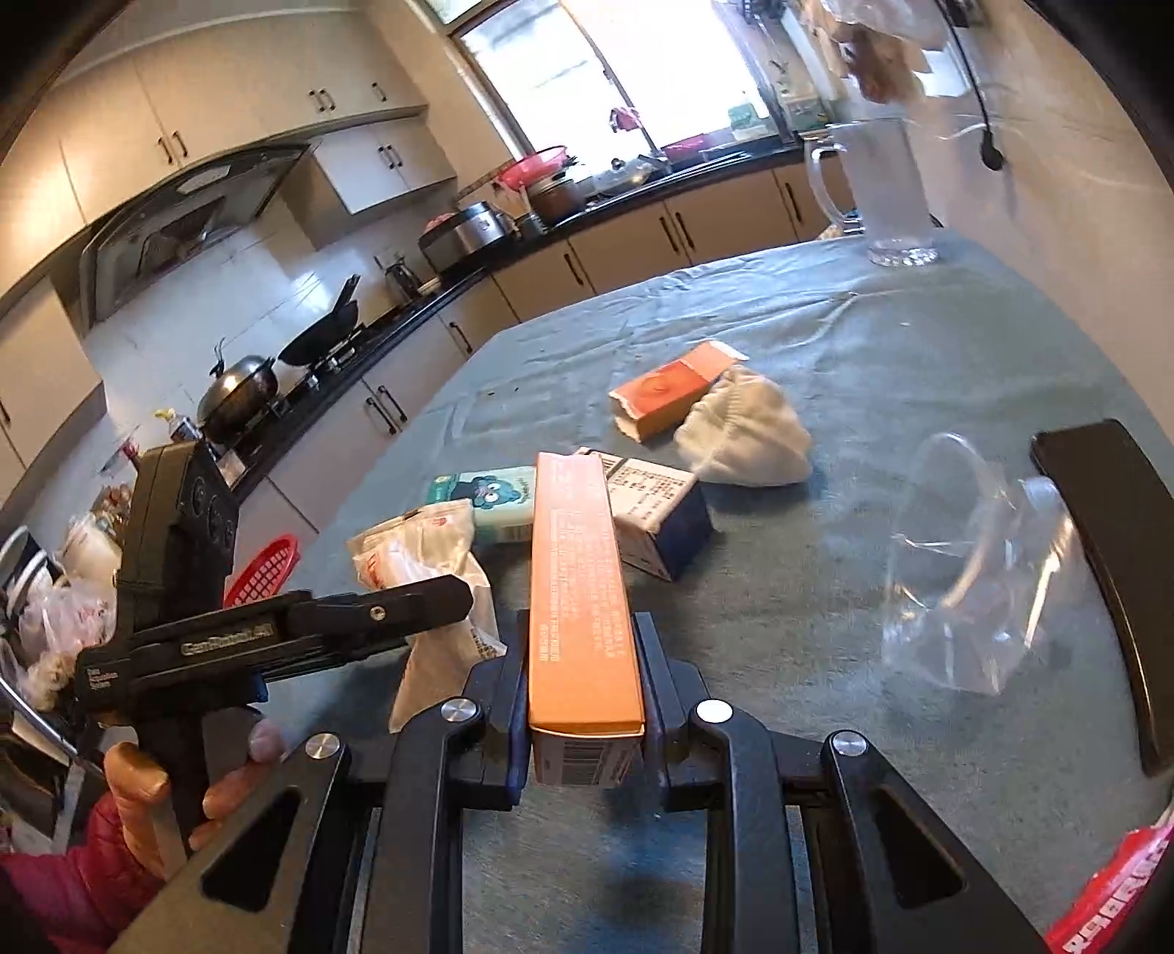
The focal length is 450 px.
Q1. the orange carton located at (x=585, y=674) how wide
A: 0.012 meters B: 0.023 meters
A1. B

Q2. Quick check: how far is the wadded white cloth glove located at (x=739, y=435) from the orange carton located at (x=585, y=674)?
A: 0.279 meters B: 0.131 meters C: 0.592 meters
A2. B

